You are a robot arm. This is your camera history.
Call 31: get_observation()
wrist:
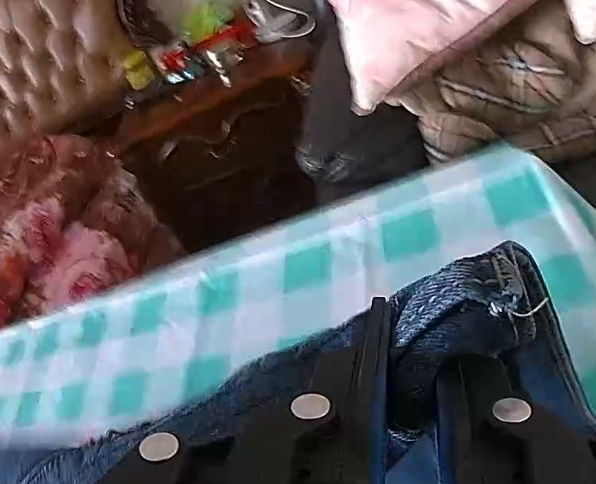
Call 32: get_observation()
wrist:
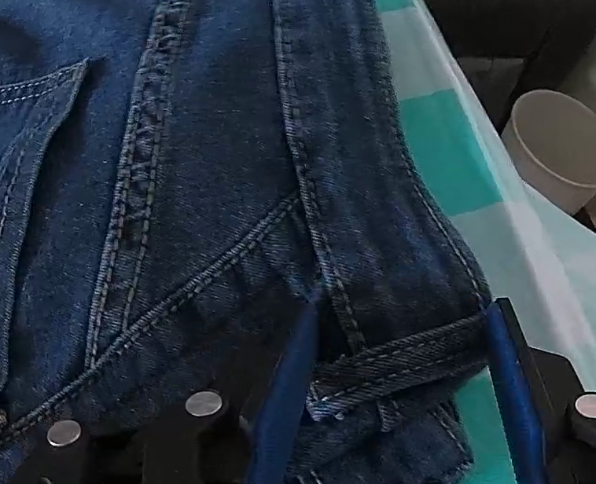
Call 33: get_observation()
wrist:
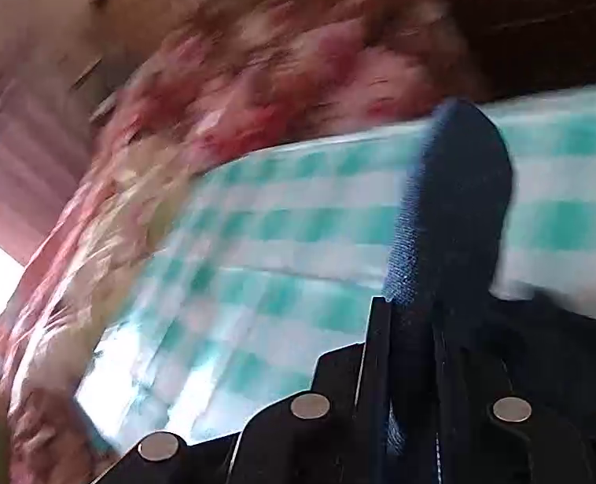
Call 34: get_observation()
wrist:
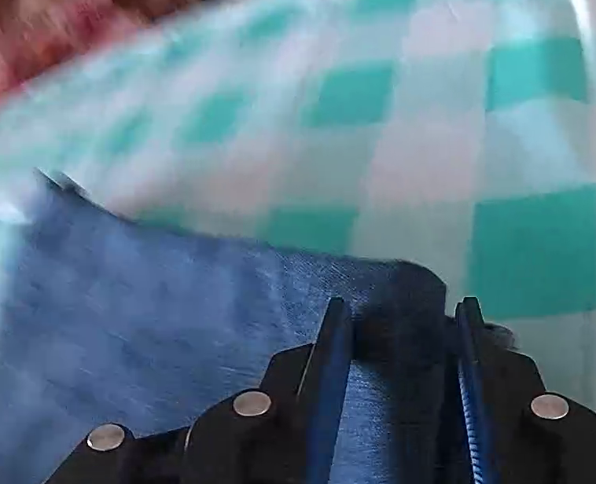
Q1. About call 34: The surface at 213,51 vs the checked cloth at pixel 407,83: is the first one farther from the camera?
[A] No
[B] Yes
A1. [B]

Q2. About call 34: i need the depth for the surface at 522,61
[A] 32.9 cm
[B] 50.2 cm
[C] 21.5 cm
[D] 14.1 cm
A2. [C]

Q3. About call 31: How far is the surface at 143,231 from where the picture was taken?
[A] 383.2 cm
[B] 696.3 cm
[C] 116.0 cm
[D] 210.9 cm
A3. [C]

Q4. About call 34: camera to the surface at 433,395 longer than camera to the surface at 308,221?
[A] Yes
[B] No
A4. [B]

